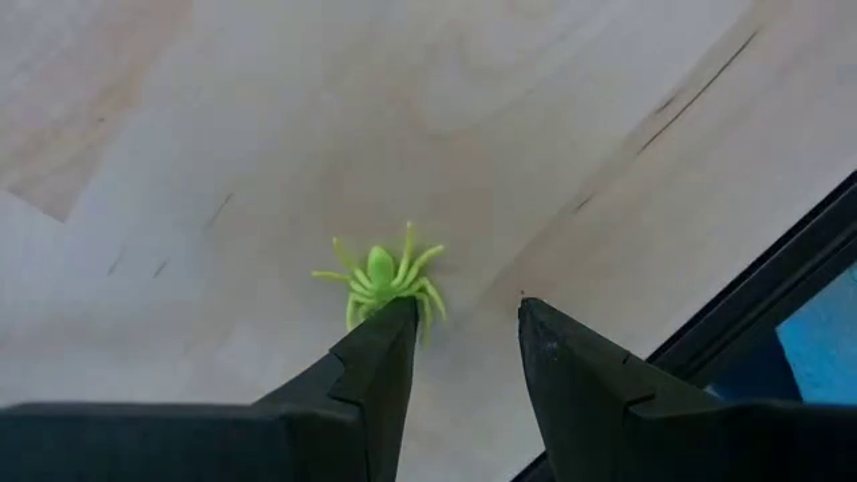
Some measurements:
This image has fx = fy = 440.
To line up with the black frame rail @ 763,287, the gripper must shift right.
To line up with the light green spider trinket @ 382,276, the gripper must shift left.
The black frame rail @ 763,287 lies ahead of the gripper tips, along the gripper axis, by 0.006 metres.
